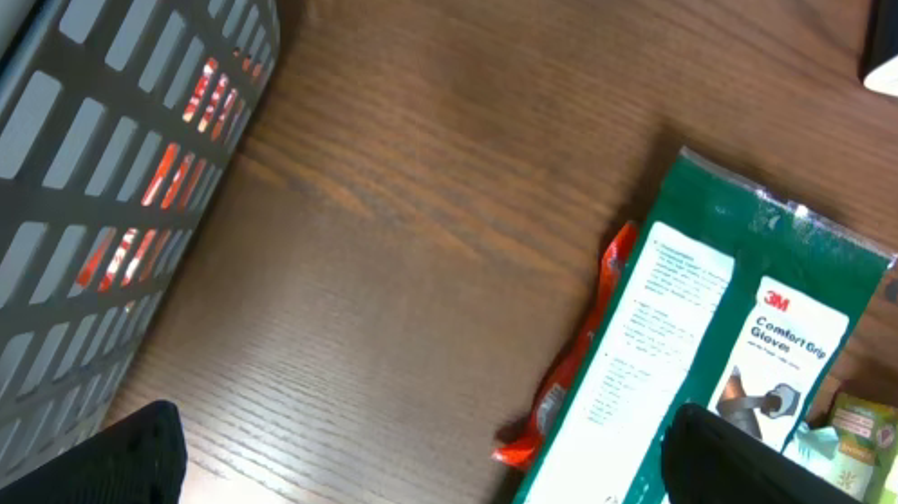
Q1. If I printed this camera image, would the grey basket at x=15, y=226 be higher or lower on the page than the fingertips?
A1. Higher.

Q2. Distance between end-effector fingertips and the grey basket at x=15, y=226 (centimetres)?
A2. 11.7 centimeters.

